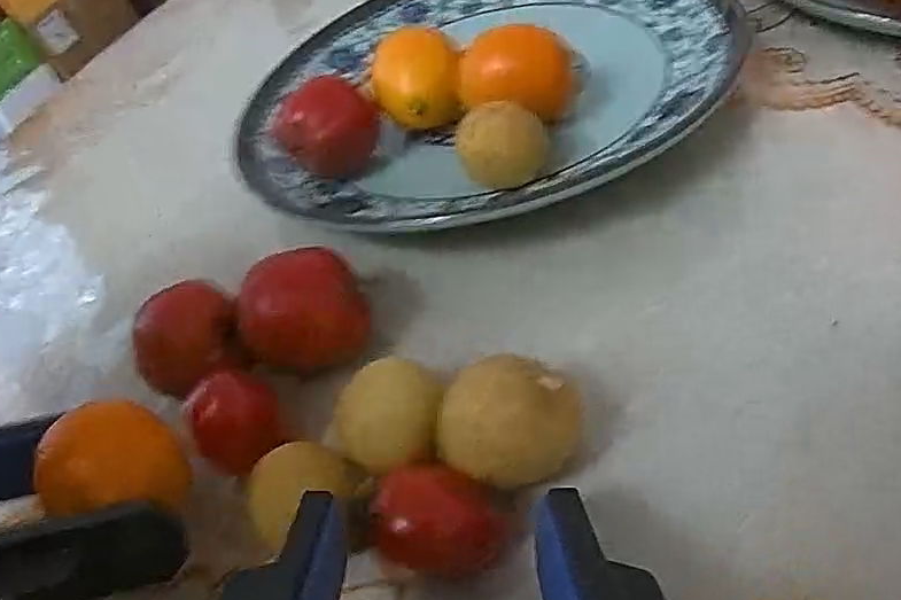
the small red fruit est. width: 25 mm.
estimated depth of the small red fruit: 120 mm.
